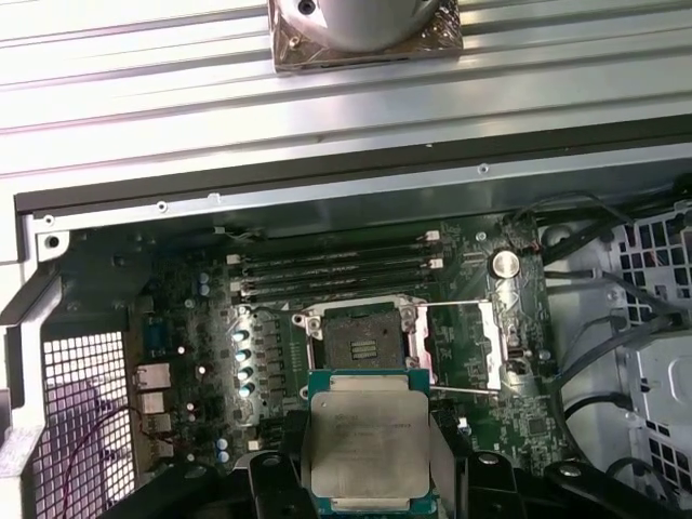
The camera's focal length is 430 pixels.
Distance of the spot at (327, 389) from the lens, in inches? ~6.2 inches.
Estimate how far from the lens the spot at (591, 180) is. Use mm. ~260 millimeters.
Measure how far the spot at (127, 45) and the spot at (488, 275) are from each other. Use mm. ~362 millimeters.
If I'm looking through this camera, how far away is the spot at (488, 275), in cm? ~32.6 centimeters.
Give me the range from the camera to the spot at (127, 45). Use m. ~0.371 meters.
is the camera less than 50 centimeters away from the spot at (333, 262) Yes.
